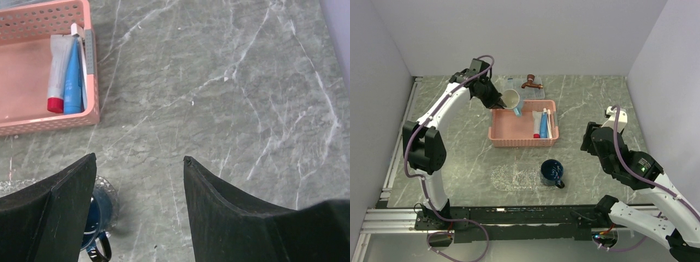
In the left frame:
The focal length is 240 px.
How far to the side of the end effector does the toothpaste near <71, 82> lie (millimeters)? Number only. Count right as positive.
-127

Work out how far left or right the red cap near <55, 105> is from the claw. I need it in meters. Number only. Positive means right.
-0.154

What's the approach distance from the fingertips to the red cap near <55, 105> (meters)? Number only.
0.214

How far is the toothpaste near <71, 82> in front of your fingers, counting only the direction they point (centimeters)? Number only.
24.8

